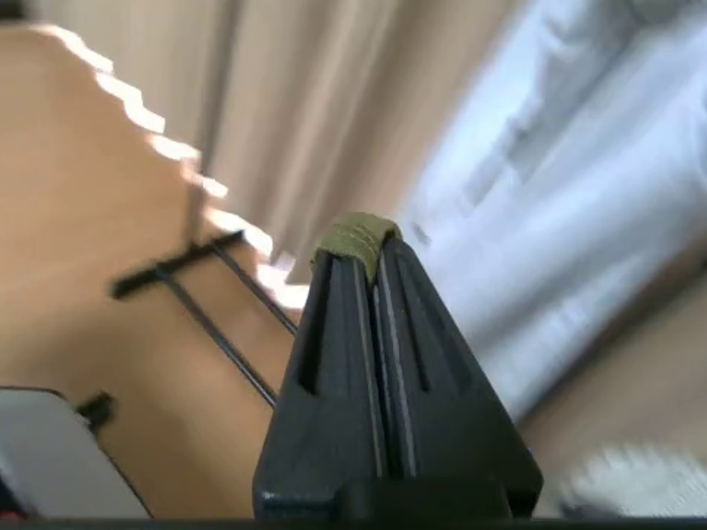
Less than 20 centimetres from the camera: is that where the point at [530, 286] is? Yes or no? No
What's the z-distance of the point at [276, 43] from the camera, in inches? 35.3 inches
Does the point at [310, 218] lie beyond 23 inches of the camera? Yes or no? Yes
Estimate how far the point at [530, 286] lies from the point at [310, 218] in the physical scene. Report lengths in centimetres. 70.1 centimetres
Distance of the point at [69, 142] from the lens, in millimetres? 1293 millimetres
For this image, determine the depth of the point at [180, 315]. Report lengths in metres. 1.049 metres
